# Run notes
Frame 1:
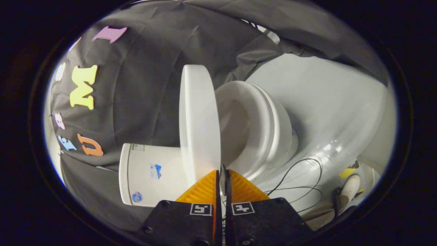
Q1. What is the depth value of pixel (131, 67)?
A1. Roughly 54.6 centimeters.

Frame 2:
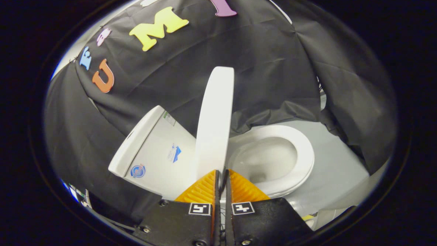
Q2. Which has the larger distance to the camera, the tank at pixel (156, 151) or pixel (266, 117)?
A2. Pixel (266, 117).

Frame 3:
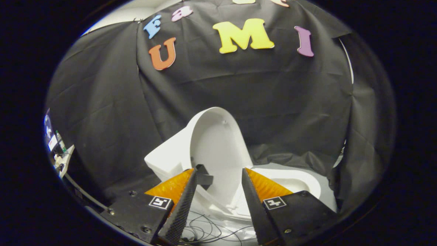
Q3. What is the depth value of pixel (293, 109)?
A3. Roughly 73.1 centimeters.

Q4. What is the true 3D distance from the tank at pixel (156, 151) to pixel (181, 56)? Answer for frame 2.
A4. Roughly 69.6 centimeters.

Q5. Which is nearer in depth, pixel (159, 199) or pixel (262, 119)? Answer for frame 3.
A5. Pixel (159, 199).

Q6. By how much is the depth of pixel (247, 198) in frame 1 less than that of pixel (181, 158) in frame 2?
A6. 36.7 centimeters.

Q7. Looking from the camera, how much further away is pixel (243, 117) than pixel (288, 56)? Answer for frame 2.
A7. Roughly 41.4 centimeters.

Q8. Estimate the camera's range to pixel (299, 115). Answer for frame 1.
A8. Roughly 46.0 centimeters.

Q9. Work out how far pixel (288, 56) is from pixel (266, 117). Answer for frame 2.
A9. Roughly 60.9 centimeters.

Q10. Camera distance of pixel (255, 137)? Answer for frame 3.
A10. Roughly 92.3 centimeters.

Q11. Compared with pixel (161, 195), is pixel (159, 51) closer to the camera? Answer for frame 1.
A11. No.

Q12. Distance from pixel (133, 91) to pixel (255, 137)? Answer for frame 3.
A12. Roughly 110.2 centimeters.

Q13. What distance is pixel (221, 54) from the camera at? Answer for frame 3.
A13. Roughly 66.0 centimeters.

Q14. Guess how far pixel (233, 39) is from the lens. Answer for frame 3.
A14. Roughly 57.8 centimeters.

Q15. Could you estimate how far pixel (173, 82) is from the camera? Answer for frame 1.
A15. Roughly 79.8 centimeters.

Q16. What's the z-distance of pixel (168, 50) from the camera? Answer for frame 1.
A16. Roughly 61.1 centimeters.

